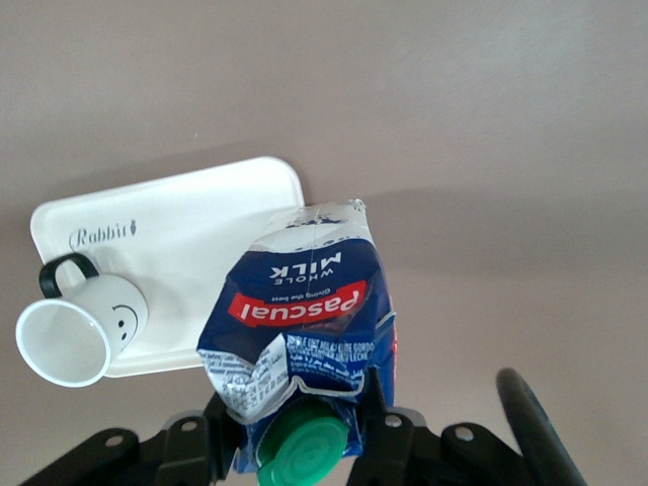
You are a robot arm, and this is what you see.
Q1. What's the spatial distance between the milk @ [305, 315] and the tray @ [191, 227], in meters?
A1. 0.326 meters.

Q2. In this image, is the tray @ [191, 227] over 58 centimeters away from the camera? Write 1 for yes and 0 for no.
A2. 0

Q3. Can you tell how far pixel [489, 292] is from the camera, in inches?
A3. 16.8 inches.

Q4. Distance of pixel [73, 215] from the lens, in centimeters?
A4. 43.2 centimeters.

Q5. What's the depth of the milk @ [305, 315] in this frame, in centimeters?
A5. 13.1 centimeters.

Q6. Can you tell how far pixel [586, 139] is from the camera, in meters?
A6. 0.373 meters.

